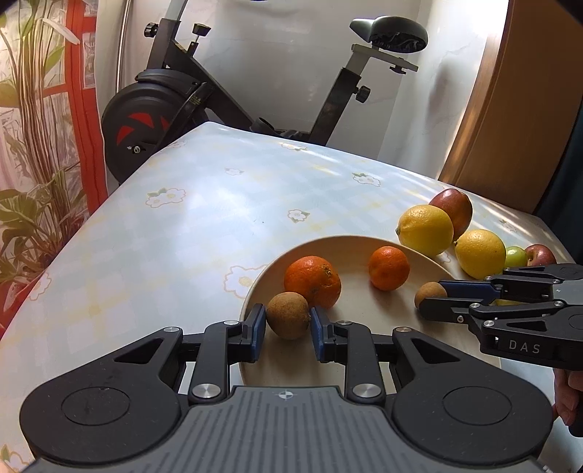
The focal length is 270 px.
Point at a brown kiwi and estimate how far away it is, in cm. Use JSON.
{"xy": [287, 314], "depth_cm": 14.4}
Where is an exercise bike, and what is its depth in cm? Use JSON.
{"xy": [204, 95], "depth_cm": 71.5}
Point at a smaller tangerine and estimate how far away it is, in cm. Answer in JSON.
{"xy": [388, 267], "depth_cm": 20.1}
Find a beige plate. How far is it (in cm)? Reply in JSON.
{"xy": [364, 316], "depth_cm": 20.1}
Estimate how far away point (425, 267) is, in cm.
22.5
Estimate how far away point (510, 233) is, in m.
0.378
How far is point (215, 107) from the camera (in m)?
0.759
